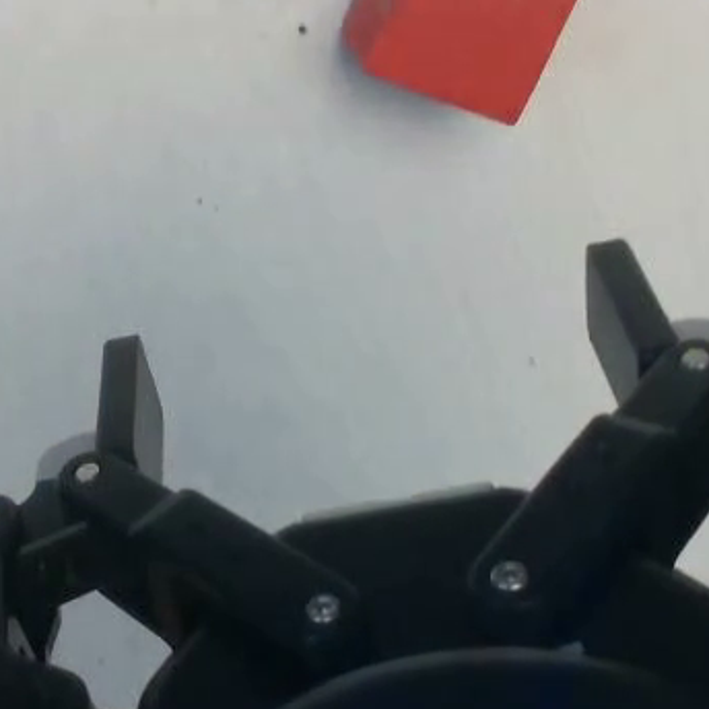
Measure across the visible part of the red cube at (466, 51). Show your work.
True size ≈ 5.9 cm
Endpoints: (347, 51), (551, 51)
Size in the image = 551 − 347 = 204 px
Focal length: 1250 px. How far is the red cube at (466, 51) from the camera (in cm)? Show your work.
Depth = focal length × true size / size in the image = 1250 × 5.9 / 204 = 36.2 cm
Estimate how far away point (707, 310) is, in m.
0.460
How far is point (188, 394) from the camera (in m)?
0.461
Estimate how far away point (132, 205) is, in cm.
42.2
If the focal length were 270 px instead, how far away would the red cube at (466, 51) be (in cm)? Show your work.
Depth = focal length × true size / size in the image = 270 × 5.9 / 204 = 7.8 cm
